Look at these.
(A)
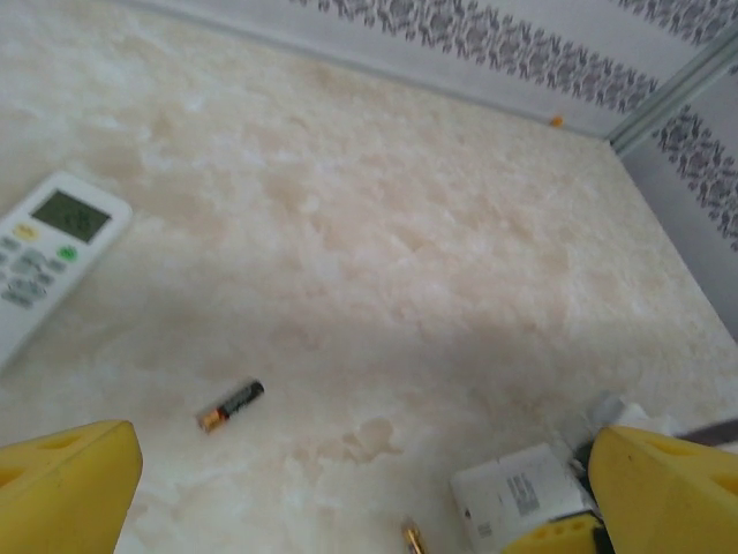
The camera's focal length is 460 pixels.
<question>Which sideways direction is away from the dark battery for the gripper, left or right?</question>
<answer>right</answer>
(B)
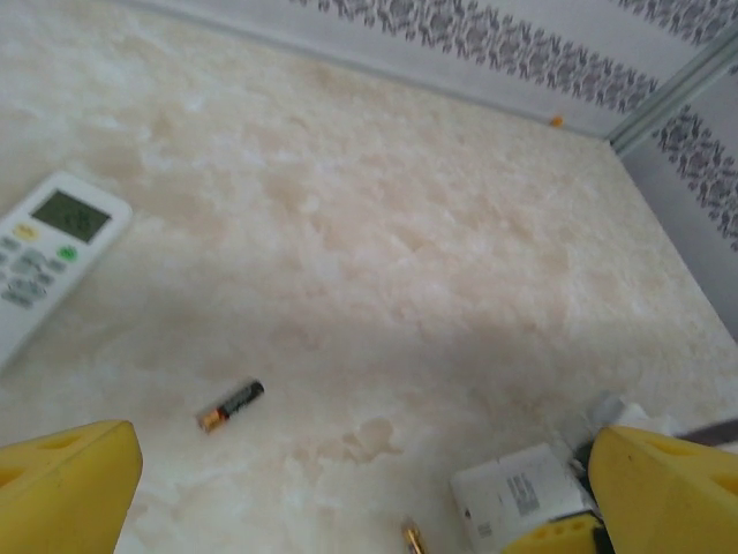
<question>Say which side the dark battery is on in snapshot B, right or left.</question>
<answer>left</answer>
